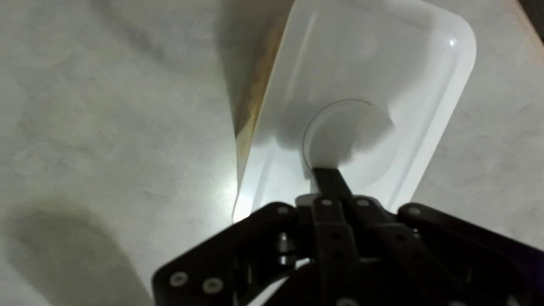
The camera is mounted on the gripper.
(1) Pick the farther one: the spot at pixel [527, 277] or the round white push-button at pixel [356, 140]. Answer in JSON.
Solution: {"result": "round white push-button at pixel [356, 140]"}
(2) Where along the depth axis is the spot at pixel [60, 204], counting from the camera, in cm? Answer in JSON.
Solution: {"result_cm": 34.0}
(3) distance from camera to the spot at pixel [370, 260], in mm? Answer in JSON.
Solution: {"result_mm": 98}
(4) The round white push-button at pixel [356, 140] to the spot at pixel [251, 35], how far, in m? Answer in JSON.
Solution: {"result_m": 0.182}
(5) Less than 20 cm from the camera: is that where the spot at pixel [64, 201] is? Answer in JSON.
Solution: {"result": false}
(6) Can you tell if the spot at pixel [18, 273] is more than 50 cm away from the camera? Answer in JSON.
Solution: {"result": false}
